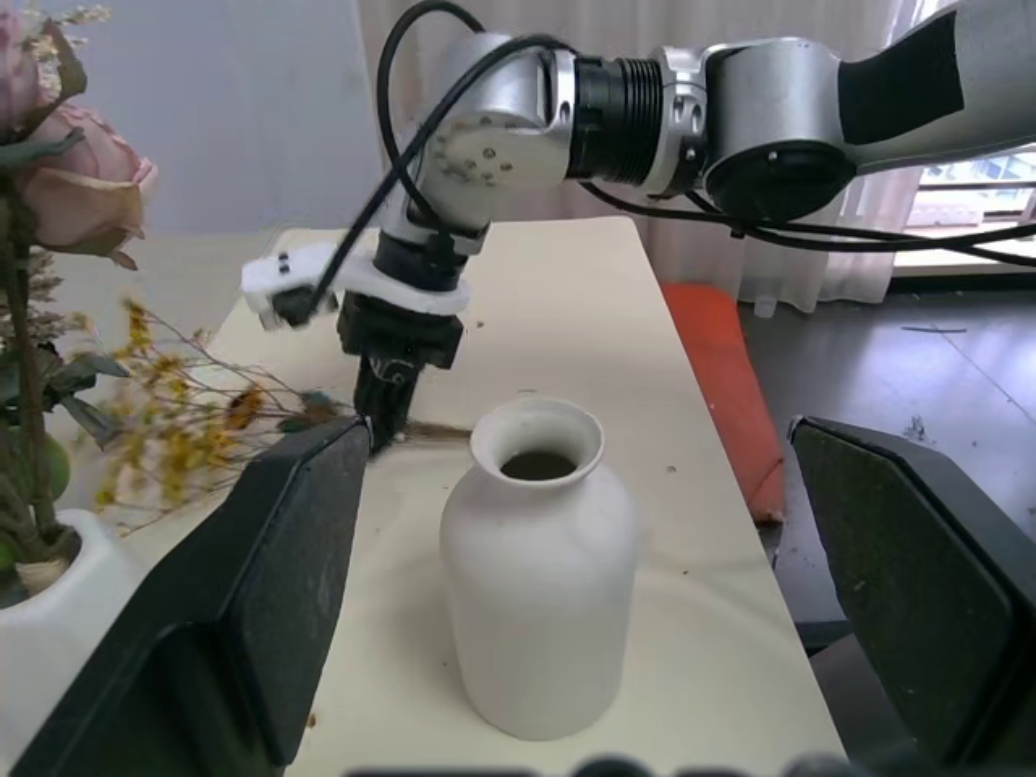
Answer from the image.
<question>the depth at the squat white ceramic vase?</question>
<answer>21.8 cm.</answer>
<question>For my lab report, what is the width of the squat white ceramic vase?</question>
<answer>7.0 cm.</answer>
